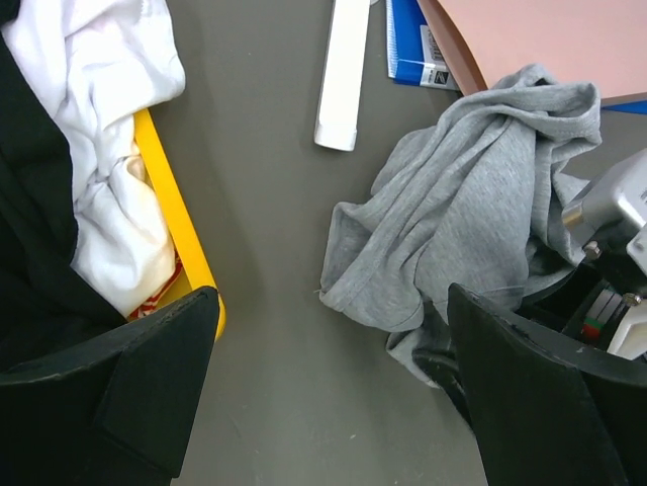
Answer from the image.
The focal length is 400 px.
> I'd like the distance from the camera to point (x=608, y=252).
5.2 inches
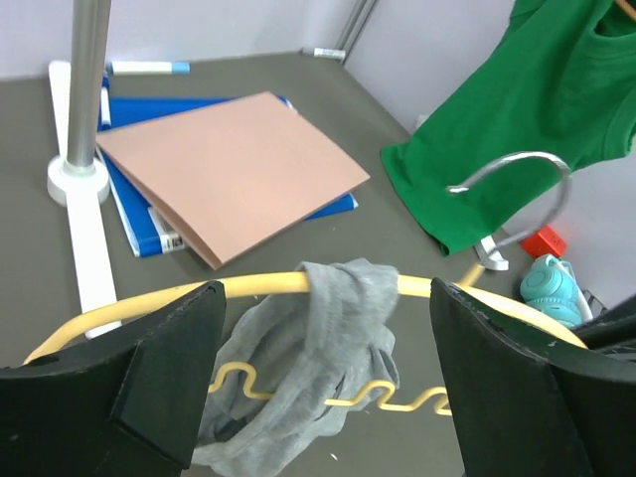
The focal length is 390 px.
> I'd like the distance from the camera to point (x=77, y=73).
12.5 inches
